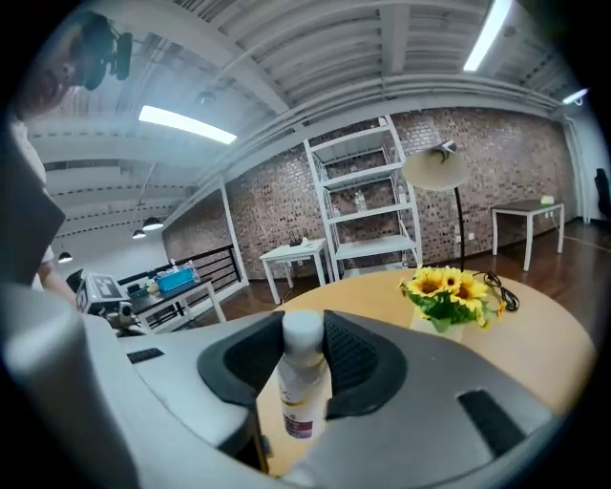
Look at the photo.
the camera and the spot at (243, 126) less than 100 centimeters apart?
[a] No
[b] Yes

[a]

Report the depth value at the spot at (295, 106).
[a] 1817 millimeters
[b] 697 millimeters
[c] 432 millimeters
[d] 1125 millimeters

[a]

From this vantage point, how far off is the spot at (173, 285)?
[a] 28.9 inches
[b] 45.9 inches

[b]

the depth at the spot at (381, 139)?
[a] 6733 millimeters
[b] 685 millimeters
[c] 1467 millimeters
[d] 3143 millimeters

[c]

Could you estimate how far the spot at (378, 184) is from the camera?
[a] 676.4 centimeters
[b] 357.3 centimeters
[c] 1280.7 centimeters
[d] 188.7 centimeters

[d]

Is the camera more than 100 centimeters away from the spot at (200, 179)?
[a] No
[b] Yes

[b]

